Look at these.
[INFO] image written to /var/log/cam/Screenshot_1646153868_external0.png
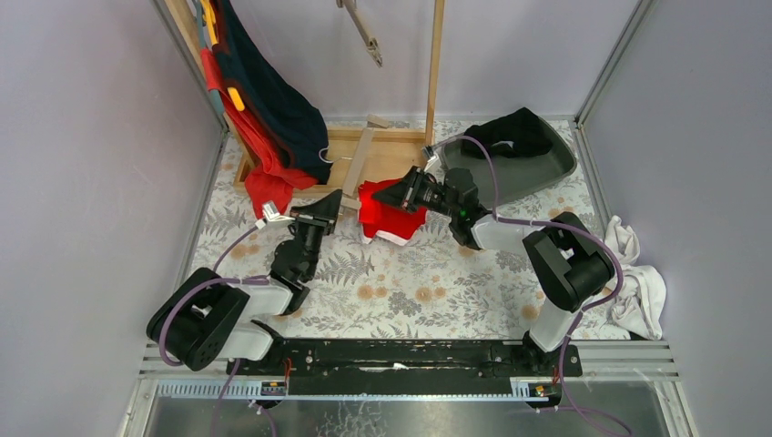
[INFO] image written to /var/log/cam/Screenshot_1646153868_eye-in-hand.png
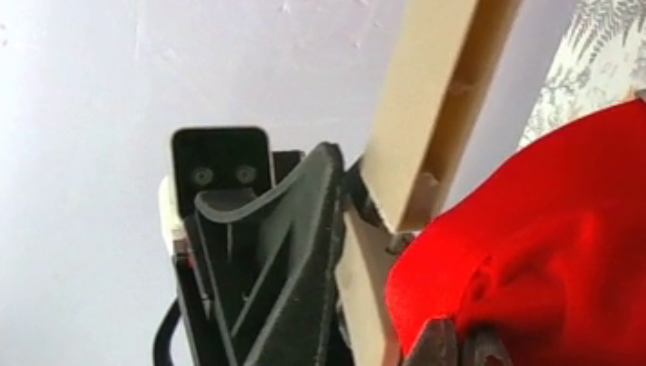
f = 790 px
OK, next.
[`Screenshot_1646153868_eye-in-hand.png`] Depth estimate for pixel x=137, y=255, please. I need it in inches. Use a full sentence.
The camera sees pixel x=137, y=255 at a depth of 29.2 inches.
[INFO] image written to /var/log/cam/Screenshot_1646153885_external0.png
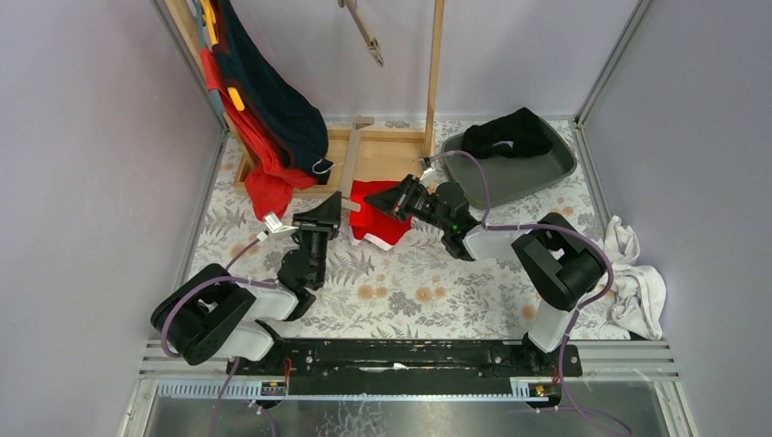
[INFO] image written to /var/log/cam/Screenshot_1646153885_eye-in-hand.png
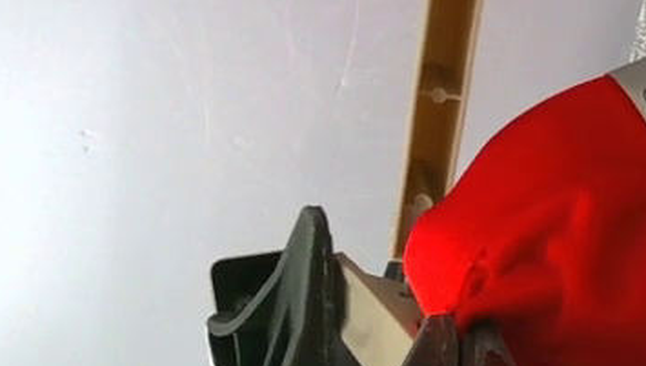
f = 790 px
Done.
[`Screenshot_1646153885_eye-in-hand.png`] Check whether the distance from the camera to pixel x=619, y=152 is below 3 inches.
no
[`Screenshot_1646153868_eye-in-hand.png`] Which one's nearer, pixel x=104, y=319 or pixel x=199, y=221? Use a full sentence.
For pixel x=104, y=319 versus pixel x=199, y=221, closer to the camera is pixel x=199, y=221.
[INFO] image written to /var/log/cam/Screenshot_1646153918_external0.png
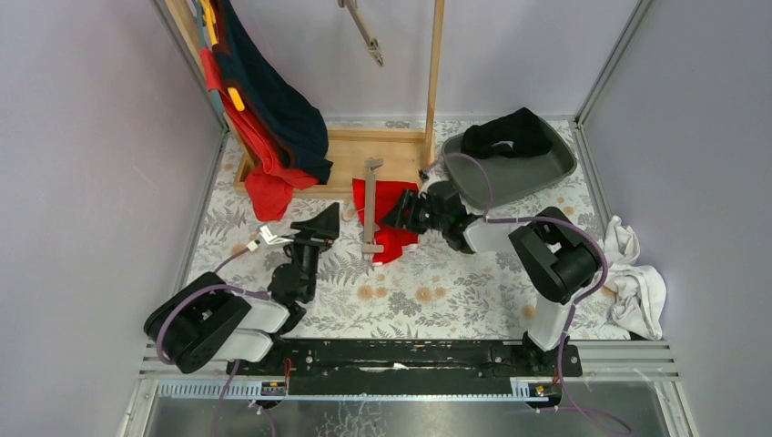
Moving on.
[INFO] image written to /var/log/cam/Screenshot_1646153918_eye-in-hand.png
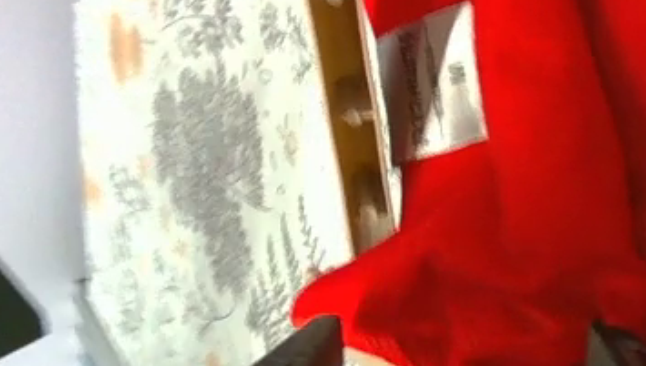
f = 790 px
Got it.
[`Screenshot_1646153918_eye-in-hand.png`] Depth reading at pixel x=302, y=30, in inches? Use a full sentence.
In camera coordinates, pixel x=302, y=30 has a depth of 11.1 inches.
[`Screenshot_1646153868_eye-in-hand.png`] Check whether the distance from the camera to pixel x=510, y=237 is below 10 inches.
yes
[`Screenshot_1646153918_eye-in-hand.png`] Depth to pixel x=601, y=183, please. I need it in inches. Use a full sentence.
The distance from the camera to pixel x=601, y=183 is 5.2 inches.
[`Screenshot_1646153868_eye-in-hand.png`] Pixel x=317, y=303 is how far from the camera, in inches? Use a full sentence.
Pixel x=317, y=303 has a depth from the camera of 9.0 inches.
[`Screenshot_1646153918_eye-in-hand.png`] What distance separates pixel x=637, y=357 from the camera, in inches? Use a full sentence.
The distance between the lens and pixel x=637, y=357 is 4.4 inches.
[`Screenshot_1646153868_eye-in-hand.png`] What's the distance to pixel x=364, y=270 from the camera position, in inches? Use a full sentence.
The camera depth at pixel x=364, y=270 is 8.3 inches.
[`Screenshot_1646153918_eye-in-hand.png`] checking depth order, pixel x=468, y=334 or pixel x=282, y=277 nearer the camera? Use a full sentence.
Comparing pixel x=468, y=334 with pixel x=282, y=277, the nearer to the camera is pixel x=468, y=334.
